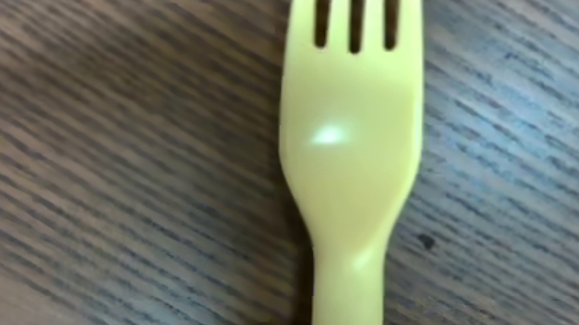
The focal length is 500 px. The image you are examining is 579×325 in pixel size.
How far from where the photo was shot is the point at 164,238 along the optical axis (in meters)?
0.10

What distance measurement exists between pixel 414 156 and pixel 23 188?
0.07 metres

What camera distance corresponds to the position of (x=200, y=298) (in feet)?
0.32

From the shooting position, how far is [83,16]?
0.10m

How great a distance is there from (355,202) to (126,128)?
1.81 inches

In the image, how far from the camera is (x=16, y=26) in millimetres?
100

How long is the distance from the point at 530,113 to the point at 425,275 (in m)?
0.04

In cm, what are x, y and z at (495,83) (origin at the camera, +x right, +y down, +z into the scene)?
(3.9, -1.5, 9.0)

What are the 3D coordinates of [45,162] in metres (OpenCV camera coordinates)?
(-0.046, 0.000, 0.101)

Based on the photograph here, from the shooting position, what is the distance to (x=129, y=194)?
0.10m

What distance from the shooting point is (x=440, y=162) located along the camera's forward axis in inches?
3.62

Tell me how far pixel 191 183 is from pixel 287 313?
31 millimetres

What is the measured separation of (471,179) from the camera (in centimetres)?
9.1

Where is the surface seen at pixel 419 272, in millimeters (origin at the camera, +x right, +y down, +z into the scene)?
(25, 21, 93)

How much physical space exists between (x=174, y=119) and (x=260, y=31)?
0.076 ft

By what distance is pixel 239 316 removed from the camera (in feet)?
0.32

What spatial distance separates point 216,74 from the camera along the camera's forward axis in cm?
9.6
